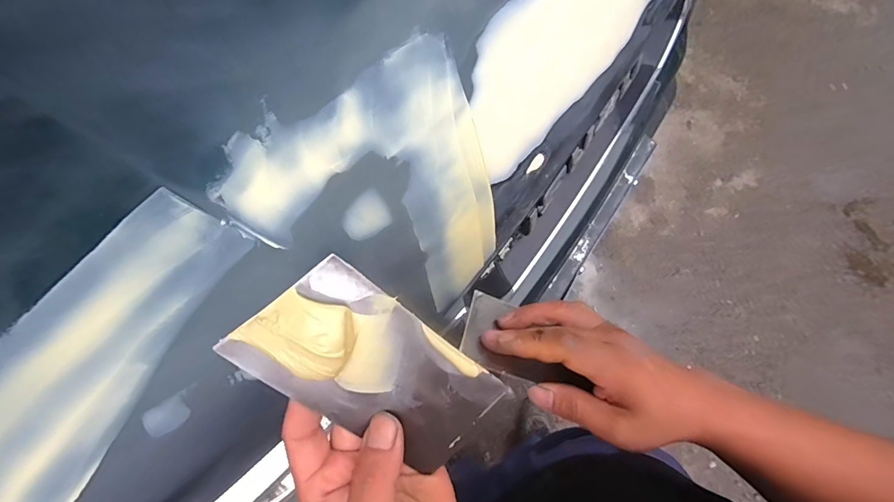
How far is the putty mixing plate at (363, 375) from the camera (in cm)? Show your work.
Edge pixels: (265, 307), (456, 450)
Real size ≈ 12.0 cm
Size in pixels = √((456 - 265)² + (450 - 307)²) = 239 px
Focal length ≈ 410 px
Distance = focal length × real size / size in pixels = 410 × 12.0 / 239 = 20.6 cm
